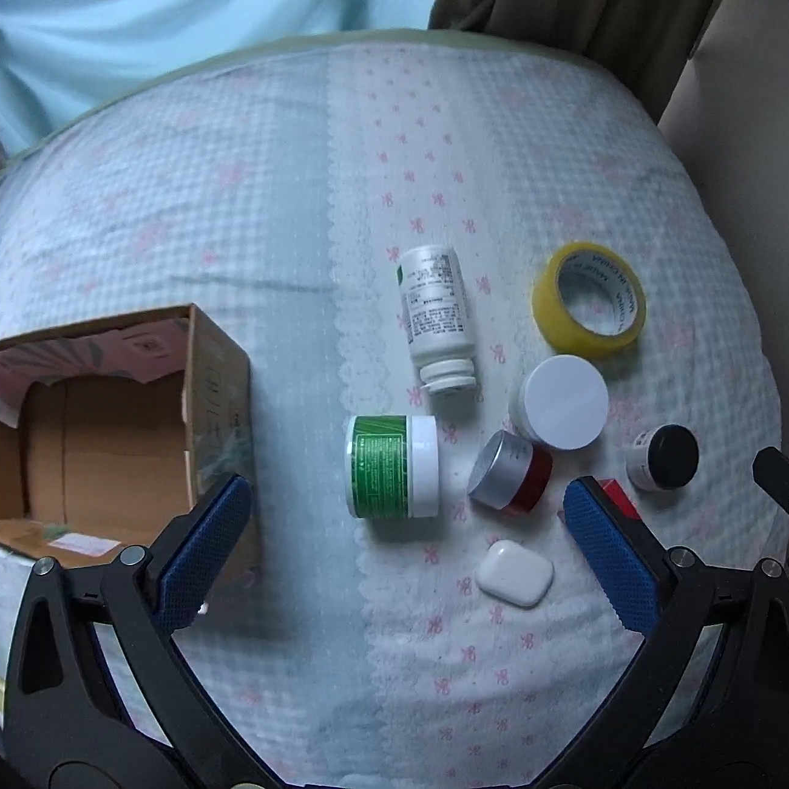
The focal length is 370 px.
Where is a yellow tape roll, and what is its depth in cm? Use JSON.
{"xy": [591, 300], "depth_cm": 29.1}
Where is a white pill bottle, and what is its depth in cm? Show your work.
Pixel: (437, 316)
Edge pixels: (425, 246), (451, 392)
Size in pixels = √((451 - 425)² + (392 - 246)²) = 148 px
True size ≈ 10.2 cm
Depth = focal length · true size / size in pixels = 370 · 10.2 / 148 = 25.5 cm
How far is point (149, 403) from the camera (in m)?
0.248
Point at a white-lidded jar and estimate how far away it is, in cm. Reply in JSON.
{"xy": [563, 409], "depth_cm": 23.1}
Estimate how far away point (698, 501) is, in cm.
24.5
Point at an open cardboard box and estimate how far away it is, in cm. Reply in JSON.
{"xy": [100, 418], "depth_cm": 24.0}
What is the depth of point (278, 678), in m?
0.199
